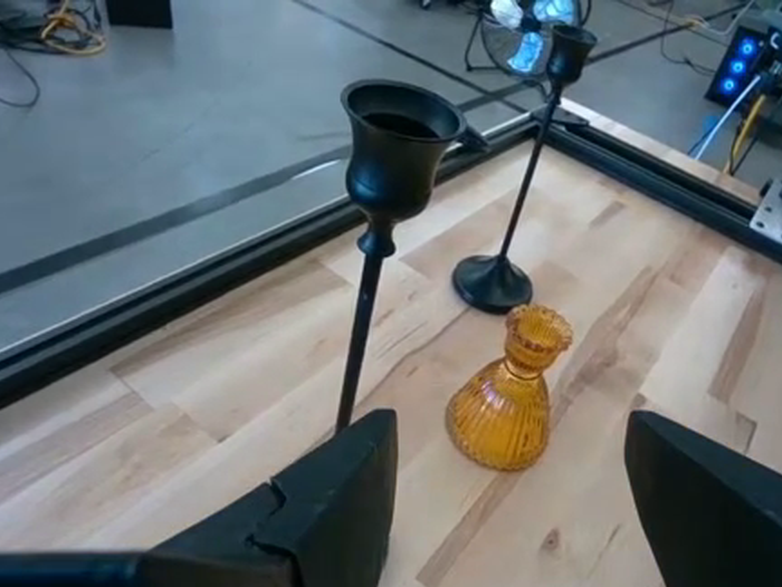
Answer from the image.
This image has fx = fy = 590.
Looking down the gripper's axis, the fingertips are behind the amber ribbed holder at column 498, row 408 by 22.3 centimetres.
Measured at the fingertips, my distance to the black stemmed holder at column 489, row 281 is 37.2 centimetres.
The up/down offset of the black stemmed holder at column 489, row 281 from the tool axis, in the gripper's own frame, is 6.9 centimetres down.
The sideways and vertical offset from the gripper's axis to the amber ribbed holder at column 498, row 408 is 1.2 centimetres right and 11.0 centimetres down.
